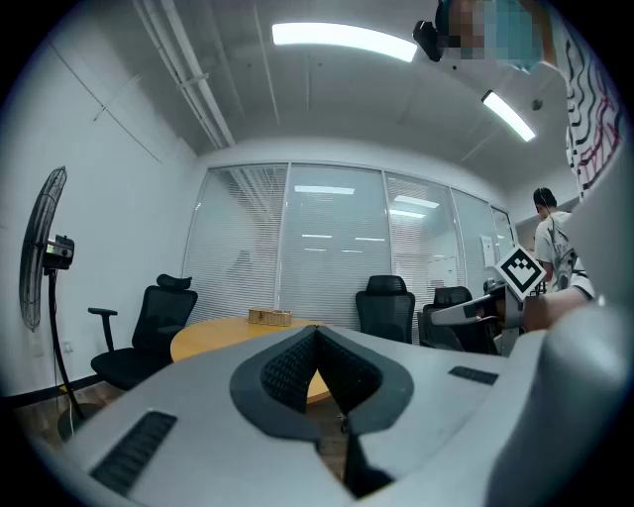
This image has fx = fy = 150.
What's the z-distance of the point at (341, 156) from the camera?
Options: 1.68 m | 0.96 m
1.68 m

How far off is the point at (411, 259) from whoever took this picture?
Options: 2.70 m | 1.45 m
1.45 m

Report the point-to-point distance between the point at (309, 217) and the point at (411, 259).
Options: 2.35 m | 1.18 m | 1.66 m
1.18 m

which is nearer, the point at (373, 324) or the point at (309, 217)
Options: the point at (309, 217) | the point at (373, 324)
the point at (373, 324)

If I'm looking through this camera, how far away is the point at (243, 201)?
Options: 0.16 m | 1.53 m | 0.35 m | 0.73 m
1.53 m

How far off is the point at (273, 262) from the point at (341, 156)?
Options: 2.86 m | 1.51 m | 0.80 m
1.51 m

